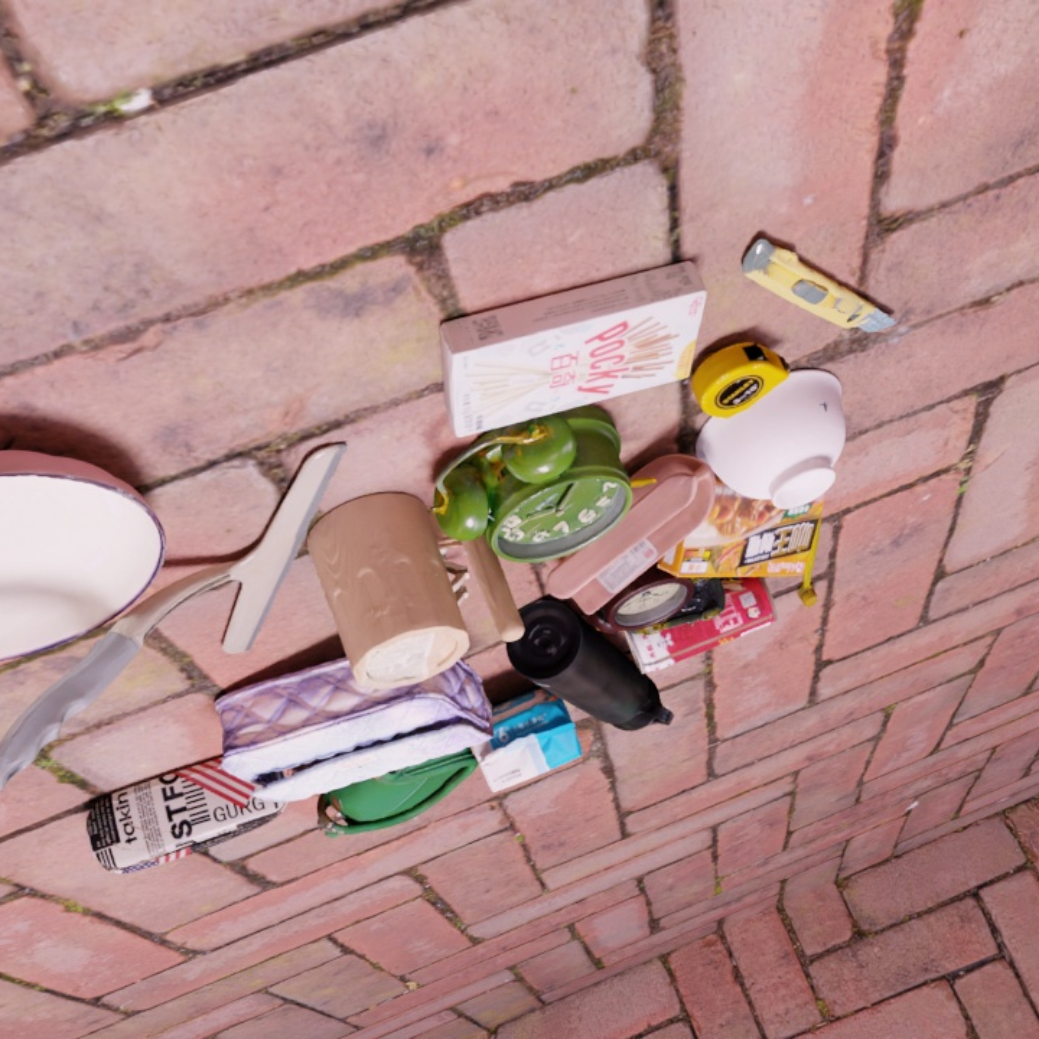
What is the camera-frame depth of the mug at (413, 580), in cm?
88.3
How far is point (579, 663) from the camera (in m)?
1.15
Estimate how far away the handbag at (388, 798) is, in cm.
118.0
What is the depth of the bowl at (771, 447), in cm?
96.8
